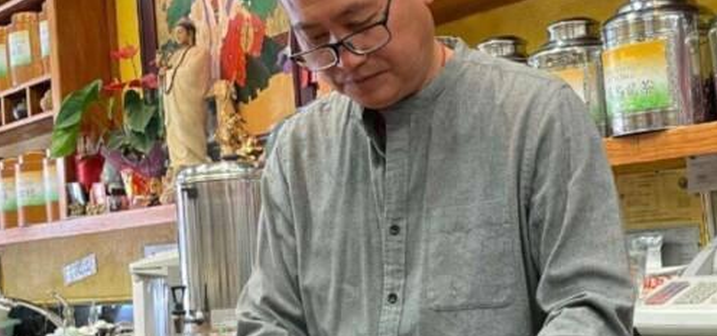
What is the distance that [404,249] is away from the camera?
1.26 m

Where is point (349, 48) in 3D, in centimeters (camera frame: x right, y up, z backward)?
(-1, 13, -118)

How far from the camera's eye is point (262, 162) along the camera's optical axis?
299 centimetres

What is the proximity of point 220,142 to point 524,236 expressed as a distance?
2180mm

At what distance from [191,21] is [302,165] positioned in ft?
7.62

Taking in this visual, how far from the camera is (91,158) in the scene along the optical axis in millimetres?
3907

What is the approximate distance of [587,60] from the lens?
2113 millimetres

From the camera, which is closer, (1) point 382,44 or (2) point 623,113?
(1) point 382,44

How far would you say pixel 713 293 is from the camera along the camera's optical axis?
1.75 m

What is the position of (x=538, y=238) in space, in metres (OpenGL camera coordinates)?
(0.20, -0.08, -1.20)

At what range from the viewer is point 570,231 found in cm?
114

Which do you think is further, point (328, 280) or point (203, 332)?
point (203, 332)

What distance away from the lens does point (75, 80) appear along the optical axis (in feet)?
13.0

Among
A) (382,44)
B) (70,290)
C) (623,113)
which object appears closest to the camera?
(382,44)

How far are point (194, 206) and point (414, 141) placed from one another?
171 centimetres

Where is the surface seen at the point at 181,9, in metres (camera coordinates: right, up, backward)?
(-0.60, 0.53, -3.73)

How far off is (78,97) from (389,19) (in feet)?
9.04

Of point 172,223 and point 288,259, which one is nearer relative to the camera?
point 288,259

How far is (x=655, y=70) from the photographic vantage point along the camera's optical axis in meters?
1.91

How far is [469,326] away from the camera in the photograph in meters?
1.21

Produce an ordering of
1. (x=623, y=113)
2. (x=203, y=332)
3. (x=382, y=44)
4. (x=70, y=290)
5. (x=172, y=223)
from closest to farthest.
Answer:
(x=382, y=44) → (x=623, y=113) → (x=203, y=332) → (x=172, y=223) → (x=70, y=290)

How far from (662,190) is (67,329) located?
7.23 feet

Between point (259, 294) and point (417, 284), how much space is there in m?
0.24
